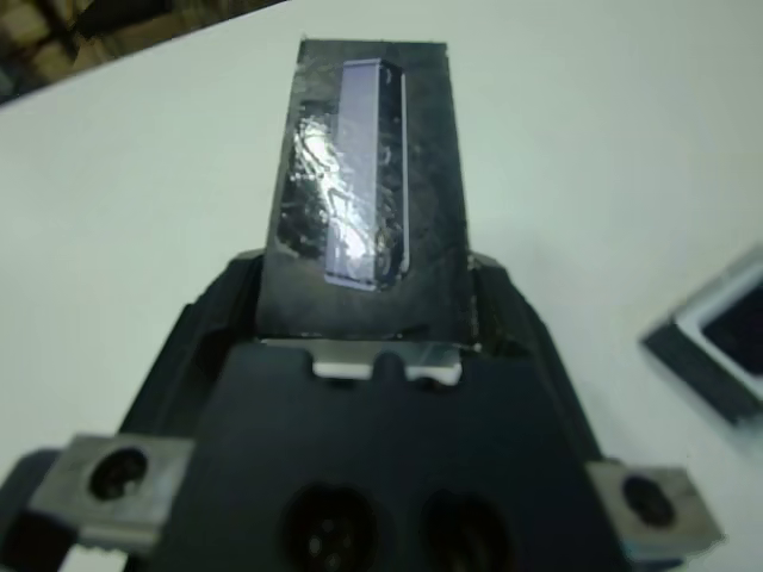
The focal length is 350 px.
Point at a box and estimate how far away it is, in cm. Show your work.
Pixel: (366, 253)
Edges: (276, 187), (462, 194)
Size in the image = √((462 − 276)² + (194 − 187)²) = 186 px
Physical size ≈ 5.2 cm
Distance = focal length × physical size ÷ size in the image = 350 × 5.2 ÷ 186 = 9.8 cm
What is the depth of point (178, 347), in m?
0.074
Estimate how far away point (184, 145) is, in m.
0.303
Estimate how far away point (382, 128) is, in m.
0.105
